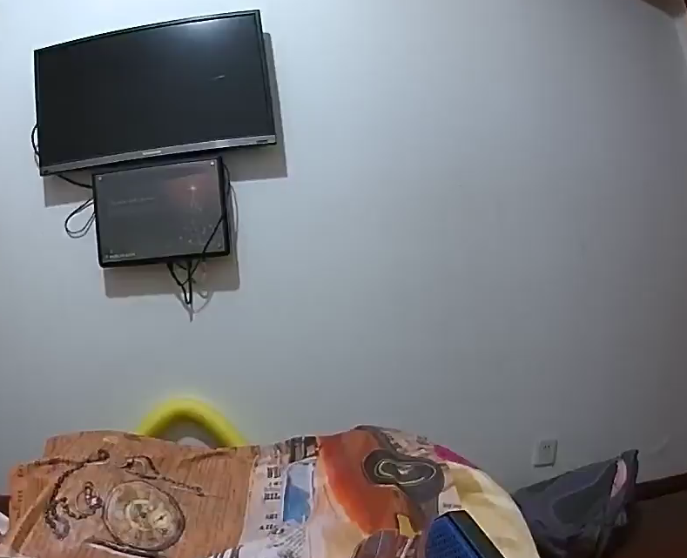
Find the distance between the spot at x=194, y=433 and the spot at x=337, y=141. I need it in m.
About 0.998 m apart.
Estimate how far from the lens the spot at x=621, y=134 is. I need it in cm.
It's about 173.6 cm away.
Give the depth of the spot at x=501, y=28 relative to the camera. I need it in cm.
The camera is 168.0 cm from the spot at x=501, y=28.
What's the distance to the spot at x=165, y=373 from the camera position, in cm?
It's about 157.0 cm away.
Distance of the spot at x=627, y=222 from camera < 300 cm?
Yes.
